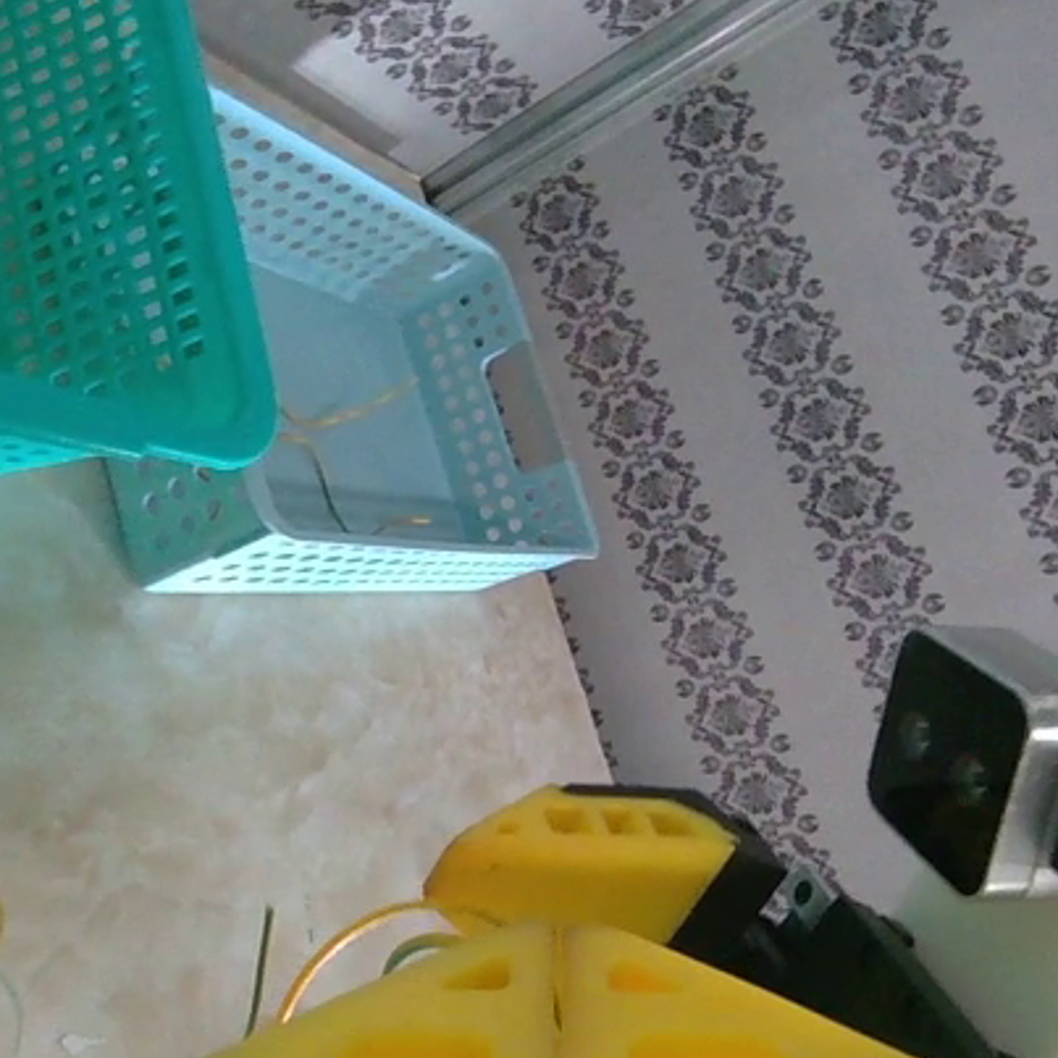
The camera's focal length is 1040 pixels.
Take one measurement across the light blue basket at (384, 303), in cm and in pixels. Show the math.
Real span ~ 21.6 cm
Edges: (351, 169), (351, 589)
Apparent span = 589 - 169 = 420 px
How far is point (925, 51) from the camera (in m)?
0.695
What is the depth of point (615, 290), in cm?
80.2
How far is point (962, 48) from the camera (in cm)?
68.4
